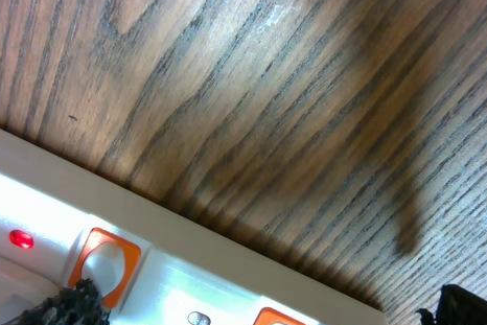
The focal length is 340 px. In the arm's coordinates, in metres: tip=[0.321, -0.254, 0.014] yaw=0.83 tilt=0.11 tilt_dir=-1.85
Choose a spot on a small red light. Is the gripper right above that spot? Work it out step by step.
Small red light: pixel (20, 238)
Going straight down, the gripper lands at: (275, 280)
Error right in the image ≈ -0.071 m
Error up in the image ≈ 0.016 m
Image right, in the arm's axes = (cos(yaw), sin(yaw)) = (cos(0.83), sin(0.83)) = (0.675, 0.738)
Image up, in the arm's axes = (-sin(yaw), cos(yaw)) = (-0.738, 0.675)
Move = error right × image right + error up × image up = -0.071 × (0.675, 0.738) + 0.016 × (-0.738, 0.675) = (-0.060, -0.042) m
New position = tip + move = (0.321, -0.254) + (-0.060, -0.042) = (0.261, -0.296) m
Distance to move = √((-0.060)² + (-0.042)²) = 0.073 m
Lined up (within 0.02 m)? 0.073 ≥ 0.02, so no
